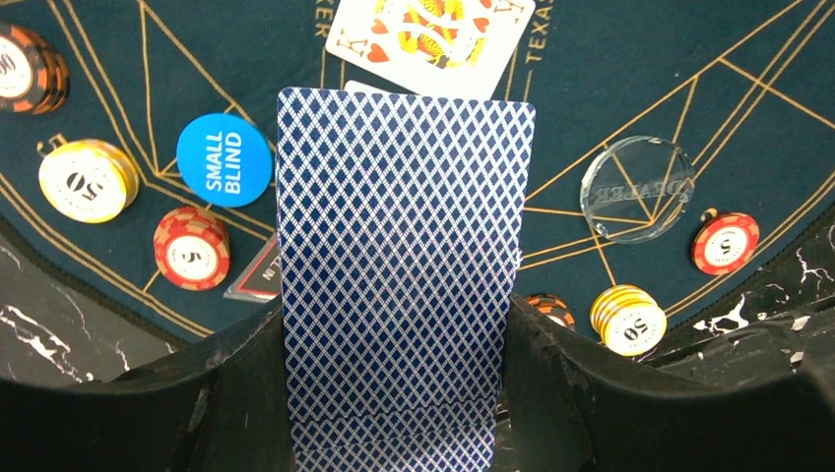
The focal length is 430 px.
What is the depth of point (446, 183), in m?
0.11
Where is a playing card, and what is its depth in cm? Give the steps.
Position in the image: (436, 44)
Opposite edges: (327, 49), (513, 49)
Apparent span = 513 − 327 = 186 px
Real span ≈ 9.4 cm
Depth = focal length × real span ÷ apparent span = 430 × 9.4 ÷ 186 = 21.7 cm
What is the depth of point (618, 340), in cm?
27.2
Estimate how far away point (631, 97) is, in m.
0.23
